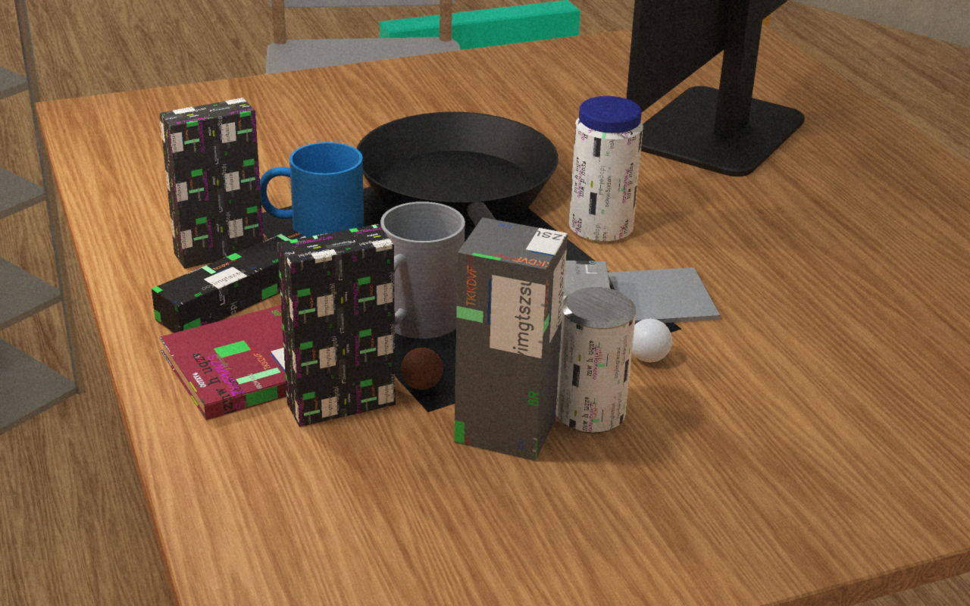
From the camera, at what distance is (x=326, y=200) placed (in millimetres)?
1533

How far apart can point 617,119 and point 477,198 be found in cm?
22.6

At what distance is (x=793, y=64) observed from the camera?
2.05 m

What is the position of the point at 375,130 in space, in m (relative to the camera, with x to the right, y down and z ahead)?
(-0.133, -0.209, 1.719)

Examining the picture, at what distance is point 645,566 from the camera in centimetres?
114.6

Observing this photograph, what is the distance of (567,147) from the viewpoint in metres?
1.80

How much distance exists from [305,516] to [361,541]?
0.188ft

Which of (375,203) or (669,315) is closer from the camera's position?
(669,315)

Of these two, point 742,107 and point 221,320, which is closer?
point 221,320

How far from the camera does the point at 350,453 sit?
1.26m

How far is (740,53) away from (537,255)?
69.5 cm

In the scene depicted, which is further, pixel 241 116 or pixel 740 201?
pixel 740 201

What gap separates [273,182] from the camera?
169.4cm

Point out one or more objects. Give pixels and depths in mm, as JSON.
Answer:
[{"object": "monitor", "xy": [695, 113], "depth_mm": 1872}]

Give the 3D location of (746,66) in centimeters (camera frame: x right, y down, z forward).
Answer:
(32.7, -29.7, 177.2)

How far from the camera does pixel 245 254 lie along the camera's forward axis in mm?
1474

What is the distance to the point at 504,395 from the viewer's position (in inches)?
48.46

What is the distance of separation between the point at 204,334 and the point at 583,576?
47.2cm
